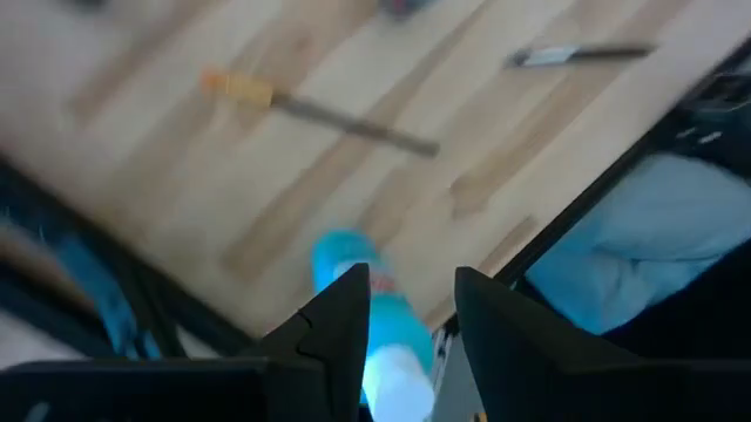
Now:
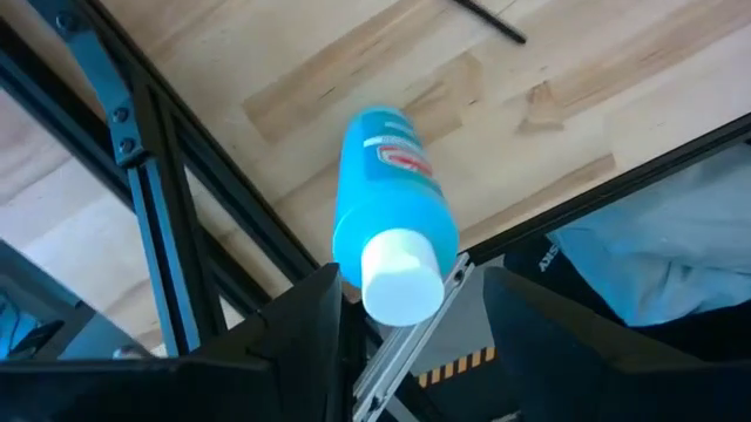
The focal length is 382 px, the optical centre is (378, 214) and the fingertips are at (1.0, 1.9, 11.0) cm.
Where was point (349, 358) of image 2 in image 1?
out of view
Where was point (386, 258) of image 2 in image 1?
[383, 375]
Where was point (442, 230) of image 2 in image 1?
[418, 335]
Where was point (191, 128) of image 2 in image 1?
[174, 290]
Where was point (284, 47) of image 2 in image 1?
[244, 199]
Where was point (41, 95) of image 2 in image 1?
[26, 302]
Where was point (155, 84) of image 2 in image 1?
[137, 266]
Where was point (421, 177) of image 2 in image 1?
[389, 295]
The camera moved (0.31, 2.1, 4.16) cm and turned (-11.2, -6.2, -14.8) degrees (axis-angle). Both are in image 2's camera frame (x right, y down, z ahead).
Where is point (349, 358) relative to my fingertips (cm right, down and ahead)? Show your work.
Same point in image 1: out of view, so can't triangulate
Depth ≈ 28.4 cm
Right of the camera = (x - centre x) * depth / focal length = (349 - 378) * 28.4 / 382 = -2.2 cm
Down from the camera = (y - centre y) * depth / focal length = (358 - 214) * 28.4 / 382 = 10.7 cm
Offset = (right, down, depth) - fingertips = (-2.2, 10.7, 28.4) - (1.0, 1.9, 11.0) = (-3.2, 8.8, 17.4) cm
Between the fingers? no
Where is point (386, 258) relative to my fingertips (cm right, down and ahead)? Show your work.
Same point in image 1: (383, 375)
Lens distortion: small
Without the rotation = (383, 375) rotated by (11.2, 6.2, 14.8) degrees = (393, 295)
Shift in y = 295 - 258 = 37 px
Pixels from centre = 295 - 214 = 81 px
Depth = (focal length * move down - pixels from centre * move ahead) / shift = (382 * 2.1 - 81 * 4.16) / 37 = (802.2 - 336.96) / 37 = 465.24 / 37 = 12.6 cm
Right of the camera = (x - centre x) * depth / focal length = (386 - 378) * 12.6 / 382 = 0.3 cm
Down from the camera = (y - centre y) * depth / focal length = (258 - 214) * 12.6 / 382 = 1.5 cm
Offset = (right, down, depth) - fingertips = (0.3, 1.5, 12.6) - (1.0, 1.9, 11.0) = (-0.7, -0.4, 1.6) cm
Between the fingers? no
